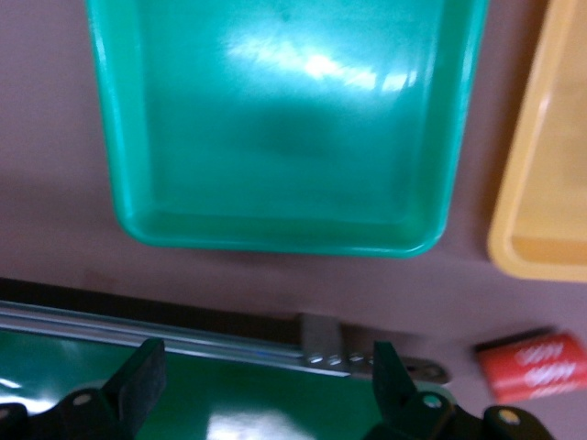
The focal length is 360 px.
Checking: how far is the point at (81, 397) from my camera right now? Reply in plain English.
From the look of it, the point at (81, 397) is 10.5 cm from the camera.
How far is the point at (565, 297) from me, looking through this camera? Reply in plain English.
The distance between the lens and the point at (565, 297) is 31.4 cm.
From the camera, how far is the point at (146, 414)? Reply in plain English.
The camera sees the point at (146, 414) at a depth of 13.2 cm.
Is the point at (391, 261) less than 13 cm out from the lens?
No.
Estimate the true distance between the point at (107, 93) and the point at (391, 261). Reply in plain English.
Taking depth into account, the point at (107, 93) and the point at (391, 261) are 25.2 cm apart.
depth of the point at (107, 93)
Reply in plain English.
In this image, the depth of the point at (107, 93) is roughly 24.1 cm.
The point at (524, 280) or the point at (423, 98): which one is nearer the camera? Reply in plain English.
Out of the point at (524, 280) and the point at (423, 98), closest to the camera is the point at (423, 98).
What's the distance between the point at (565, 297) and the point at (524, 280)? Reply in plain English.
The real-world distance between the point at (565, 297) and the point at (524, 280) is approximately 4.4 cm.
